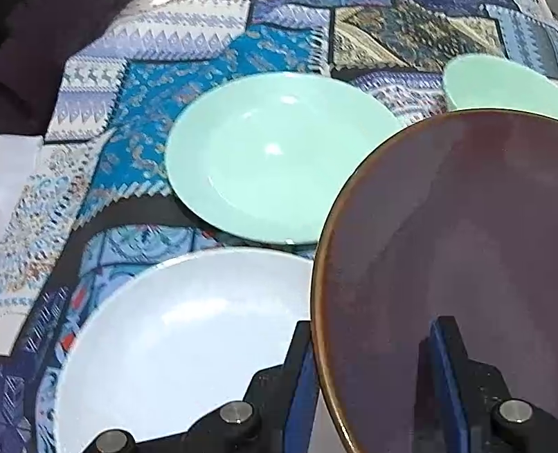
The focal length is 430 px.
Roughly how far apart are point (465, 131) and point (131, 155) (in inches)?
10.34

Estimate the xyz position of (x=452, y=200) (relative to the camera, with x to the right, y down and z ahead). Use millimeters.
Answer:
(61, -9, 141)

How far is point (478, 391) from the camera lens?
7.8cm

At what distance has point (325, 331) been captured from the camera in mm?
109

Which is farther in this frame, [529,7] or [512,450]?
[529,7]

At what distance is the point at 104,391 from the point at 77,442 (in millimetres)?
33

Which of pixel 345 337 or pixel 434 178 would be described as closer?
pixel 345 337

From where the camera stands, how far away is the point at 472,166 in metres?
0.15

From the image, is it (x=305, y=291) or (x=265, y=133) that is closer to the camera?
(x=305, y=291)

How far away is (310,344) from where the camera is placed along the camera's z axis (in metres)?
0.11

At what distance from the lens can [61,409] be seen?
0.603ft

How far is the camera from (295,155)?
324 millimetres

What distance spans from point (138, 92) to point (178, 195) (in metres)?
0.25

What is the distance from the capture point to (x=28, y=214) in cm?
37.4

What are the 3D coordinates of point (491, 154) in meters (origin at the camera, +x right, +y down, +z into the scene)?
(0.081, -0.028, 0.148)

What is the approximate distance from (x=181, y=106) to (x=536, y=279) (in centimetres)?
32.0

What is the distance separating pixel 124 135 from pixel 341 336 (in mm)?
329

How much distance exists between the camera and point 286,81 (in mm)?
365

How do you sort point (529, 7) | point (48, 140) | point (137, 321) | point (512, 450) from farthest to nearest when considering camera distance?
point (529, 7), point (48, 140), point (137, 321), point (512, 450)

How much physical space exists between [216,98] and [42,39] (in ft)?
1.03

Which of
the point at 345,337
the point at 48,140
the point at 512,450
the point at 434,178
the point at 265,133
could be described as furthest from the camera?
the point at 48,140

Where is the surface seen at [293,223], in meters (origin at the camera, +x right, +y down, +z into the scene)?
(0.009, -0.002, 0.278)

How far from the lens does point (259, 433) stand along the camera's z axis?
0.257 ft
